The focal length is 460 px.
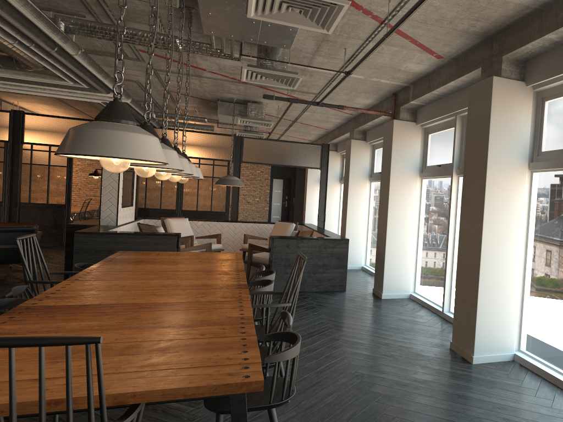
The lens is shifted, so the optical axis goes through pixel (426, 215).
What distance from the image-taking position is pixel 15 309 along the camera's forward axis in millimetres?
2344

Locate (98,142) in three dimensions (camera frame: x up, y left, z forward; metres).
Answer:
(0.26, 1.15, 1.60)

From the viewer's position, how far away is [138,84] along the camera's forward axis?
7.35m

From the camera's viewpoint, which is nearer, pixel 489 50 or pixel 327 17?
pixel 327 17

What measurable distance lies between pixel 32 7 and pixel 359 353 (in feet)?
12.5

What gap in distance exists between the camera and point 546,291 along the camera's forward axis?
4.19 m

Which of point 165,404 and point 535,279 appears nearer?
point 165,404

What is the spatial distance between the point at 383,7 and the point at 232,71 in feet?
10.8

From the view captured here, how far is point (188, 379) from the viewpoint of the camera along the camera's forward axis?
5.33 feet

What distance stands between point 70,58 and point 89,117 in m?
8.34

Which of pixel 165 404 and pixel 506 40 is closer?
pixel 165 404

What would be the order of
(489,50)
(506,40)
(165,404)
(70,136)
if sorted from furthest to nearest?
(489,50), (506,40), (165,404), (70,136)

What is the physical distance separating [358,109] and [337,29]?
2260 mm

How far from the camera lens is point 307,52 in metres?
5.23

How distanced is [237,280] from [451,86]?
3.32 m

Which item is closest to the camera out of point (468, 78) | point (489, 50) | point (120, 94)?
point (120, 94)

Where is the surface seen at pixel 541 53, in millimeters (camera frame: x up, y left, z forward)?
(1457, -1022, 4095)

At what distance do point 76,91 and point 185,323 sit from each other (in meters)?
5.91

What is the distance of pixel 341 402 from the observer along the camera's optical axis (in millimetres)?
3282

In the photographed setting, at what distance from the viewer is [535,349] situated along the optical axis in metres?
4.29

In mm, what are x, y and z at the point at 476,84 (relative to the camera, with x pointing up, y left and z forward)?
(1287, -484, 4482)

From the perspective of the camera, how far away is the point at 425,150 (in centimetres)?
696

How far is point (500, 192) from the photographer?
4.29 meters
